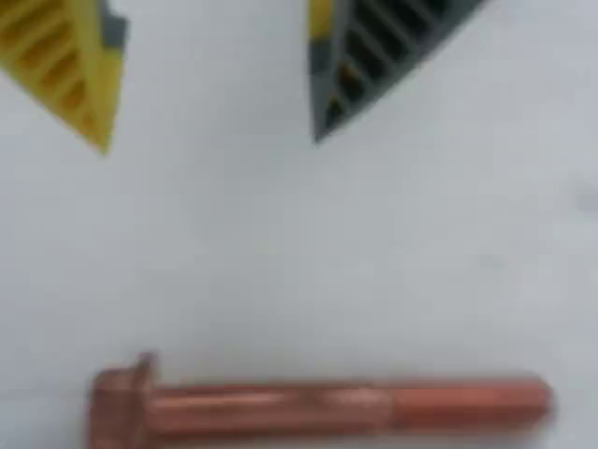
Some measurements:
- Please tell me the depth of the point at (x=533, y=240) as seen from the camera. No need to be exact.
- 19 cm
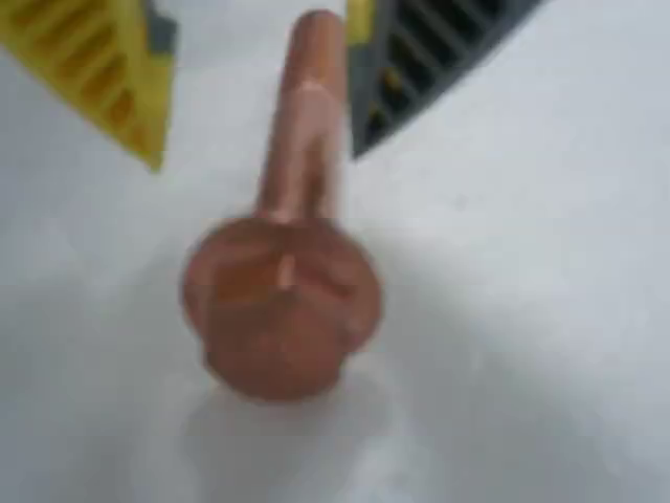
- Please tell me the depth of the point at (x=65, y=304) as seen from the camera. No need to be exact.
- 14 cm
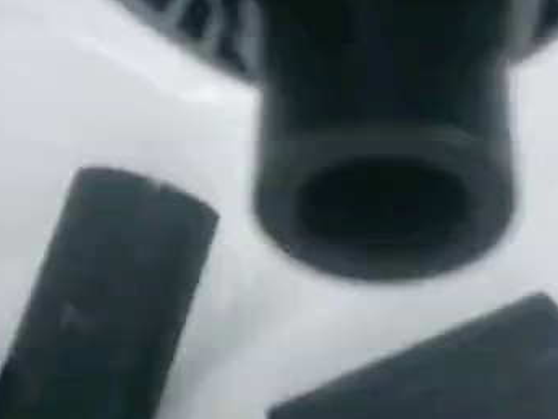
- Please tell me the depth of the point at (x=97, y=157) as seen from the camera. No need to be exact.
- 19 cm
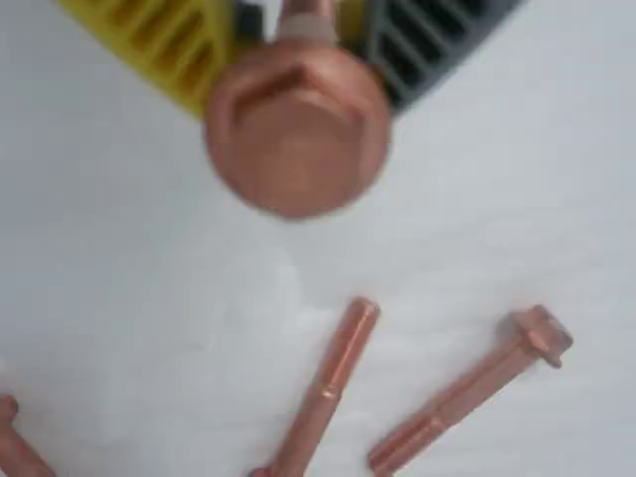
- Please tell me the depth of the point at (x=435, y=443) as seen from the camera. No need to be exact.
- 20 cm
